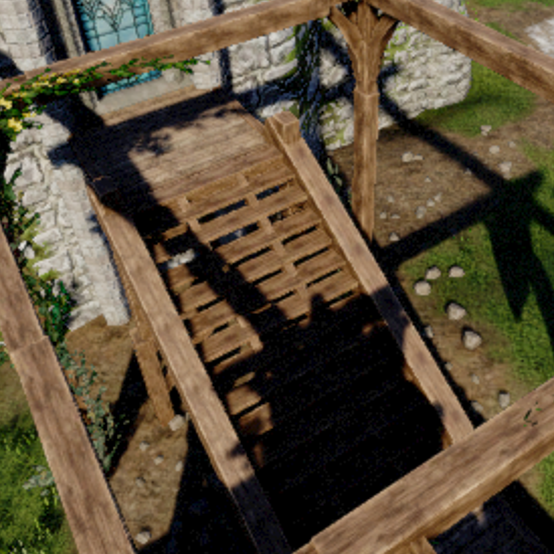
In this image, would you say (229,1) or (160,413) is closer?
(229,1)

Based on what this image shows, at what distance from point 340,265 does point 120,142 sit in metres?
4.35

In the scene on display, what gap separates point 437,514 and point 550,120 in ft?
56.1

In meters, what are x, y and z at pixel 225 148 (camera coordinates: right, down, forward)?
(-0.85, -2.19, 10.62)

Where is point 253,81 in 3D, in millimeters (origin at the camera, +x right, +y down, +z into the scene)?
(-479, -4103, 13051)

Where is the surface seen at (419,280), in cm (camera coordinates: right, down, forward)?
(304, -1, 1381)

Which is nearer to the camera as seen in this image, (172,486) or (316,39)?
(172,486)

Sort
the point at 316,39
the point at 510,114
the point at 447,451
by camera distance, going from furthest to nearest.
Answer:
the point at 510,114 → the point at 316,39 → the point at 447,451

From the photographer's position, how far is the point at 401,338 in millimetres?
9569

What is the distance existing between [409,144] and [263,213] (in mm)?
9067

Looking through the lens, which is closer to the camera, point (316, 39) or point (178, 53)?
point (178, 53)

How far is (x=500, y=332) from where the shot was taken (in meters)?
12.4

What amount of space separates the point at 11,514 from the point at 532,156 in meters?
14.6

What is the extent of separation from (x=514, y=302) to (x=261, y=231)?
234 inches

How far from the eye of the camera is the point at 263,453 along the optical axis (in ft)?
29.4

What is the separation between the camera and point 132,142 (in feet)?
35.8

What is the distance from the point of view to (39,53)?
9.91 metres

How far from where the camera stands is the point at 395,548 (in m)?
3.54

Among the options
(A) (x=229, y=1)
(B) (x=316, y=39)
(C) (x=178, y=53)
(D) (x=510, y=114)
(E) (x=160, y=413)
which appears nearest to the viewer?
(C) (x=178, y=53)

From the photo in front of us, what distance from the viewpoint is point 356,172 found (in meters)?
11.2

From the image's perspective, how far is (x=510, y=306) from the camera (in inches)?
508

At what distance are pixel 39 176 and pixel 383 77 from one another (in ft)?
33.9

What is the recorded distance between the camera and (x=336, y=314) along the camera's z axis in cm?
970
